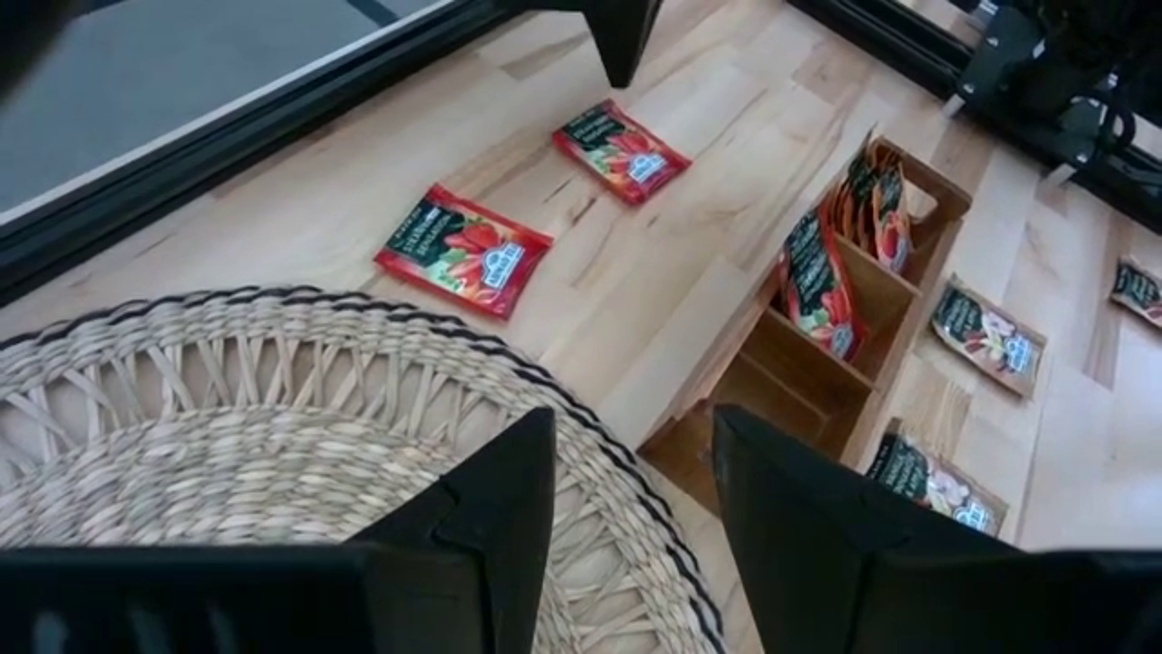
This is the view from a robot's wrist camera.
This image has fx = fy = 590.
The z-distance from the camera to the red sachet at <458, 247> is 0.314m.
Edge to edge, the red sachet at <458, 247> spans 0.072m.
